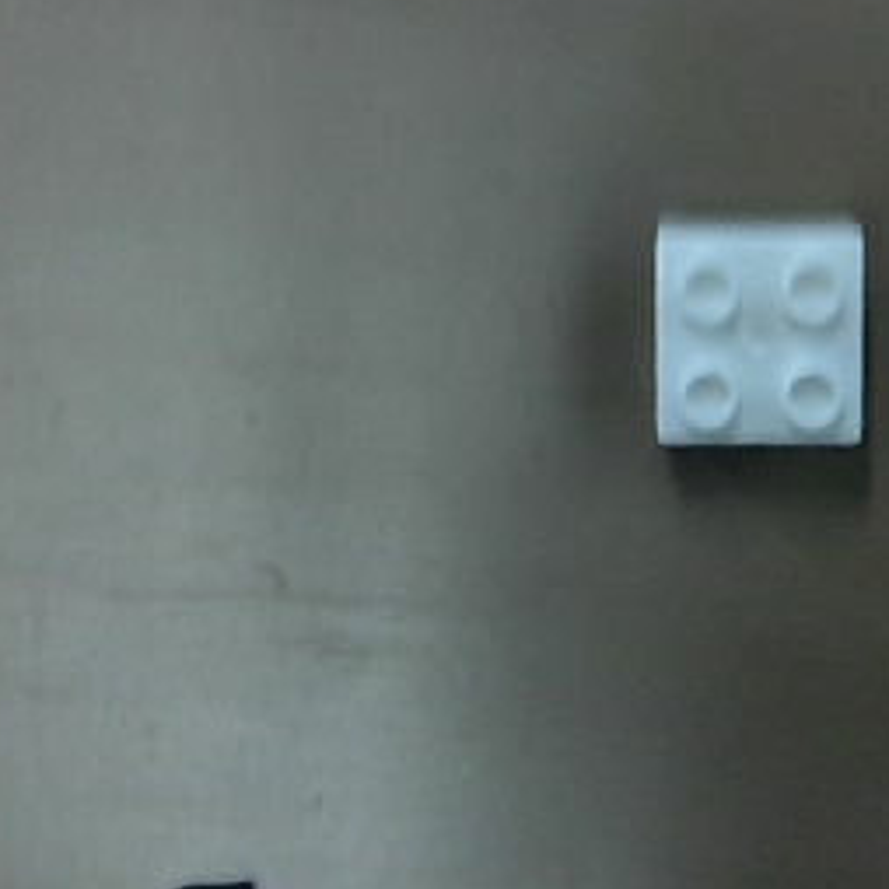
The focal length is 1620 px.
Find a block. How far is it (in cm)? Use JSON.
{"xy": [768, 337], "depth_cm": 25.8}
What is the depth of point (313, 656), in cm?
27.6
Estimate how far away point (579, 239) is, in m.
0.264
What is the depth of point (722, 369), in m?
0.259
